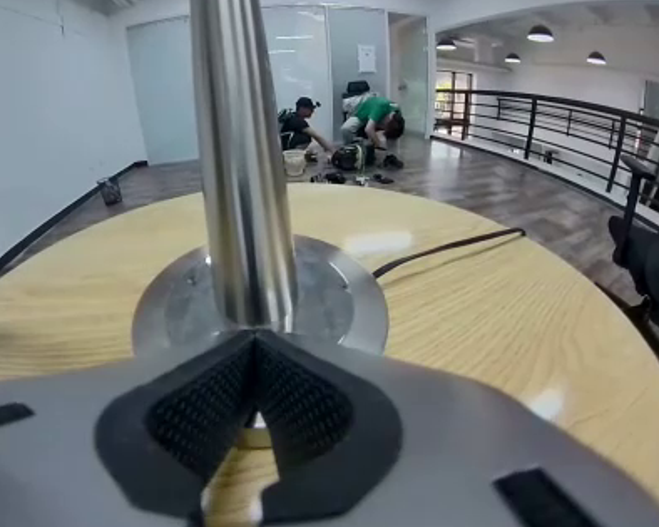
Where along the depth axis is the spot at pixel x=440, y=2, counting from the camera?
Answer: roughly 124.8 in
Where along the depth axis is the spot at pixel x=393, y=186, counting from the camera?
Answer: roughly 99.0 in
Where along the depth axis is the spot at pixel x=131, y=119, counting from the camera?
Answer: roughly 108.3 in
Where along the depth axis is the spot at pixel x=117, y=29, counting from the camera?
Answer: roughly 73.1 in
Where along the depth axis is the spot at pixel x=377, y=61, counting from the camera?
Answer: roughly 145.2 in
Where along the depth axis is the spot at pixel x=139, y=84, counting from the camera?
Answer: roughly 101.0 in
